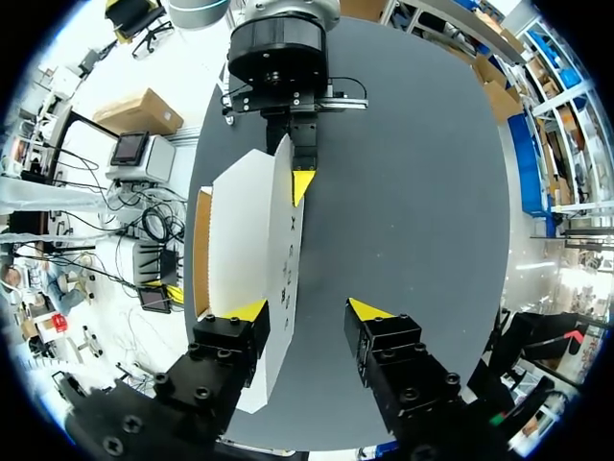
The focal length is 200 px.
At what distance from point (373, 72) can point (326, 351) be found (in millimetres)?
534

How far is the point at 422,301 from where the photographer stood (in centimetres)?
30.2

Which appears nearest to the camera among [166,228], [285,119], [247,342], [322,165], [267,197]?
[247,342]

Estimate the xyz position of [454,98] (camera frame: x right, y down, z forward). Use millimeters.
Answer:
(349, -317, 310)

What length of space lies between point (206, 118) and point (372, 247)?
0.364 metres

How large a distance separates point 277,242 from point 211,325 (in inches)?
3.58

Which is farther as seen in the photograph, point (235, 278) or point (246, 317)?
point (235, 278)

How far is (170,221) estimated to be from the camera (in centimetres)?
90.2

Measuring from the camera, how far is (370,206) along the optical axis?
0.983ft

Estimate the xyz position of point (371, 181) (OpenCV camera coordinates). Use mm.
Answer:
(98, -78, 300)

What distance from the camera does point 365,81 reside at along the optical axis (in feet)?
0.992

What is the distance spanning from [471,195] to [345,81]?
0.335 meters

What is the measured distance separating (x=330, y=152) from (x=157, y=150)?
3.207 ft

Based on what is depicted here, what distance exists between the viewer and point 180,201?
0.923 m

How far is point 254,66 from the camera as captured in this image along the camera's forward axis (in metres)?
0.102

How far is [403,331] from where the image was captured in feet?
0.235

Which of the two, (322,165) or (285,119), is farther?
(322,165)

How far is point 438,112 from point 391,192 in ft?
0.772

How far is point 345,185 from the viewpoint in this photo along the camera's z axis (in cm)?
29.9

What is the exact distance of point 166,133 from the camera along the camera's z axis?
0.957 metres

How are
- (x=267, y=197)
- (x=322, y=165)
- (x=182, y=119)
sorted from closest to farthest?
(x=267, y=197) → (x=322, y=165) → (x=182, y=119)

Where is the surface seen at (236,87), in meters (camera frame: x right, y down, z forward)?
(-0.137, -0.269, 0.294)
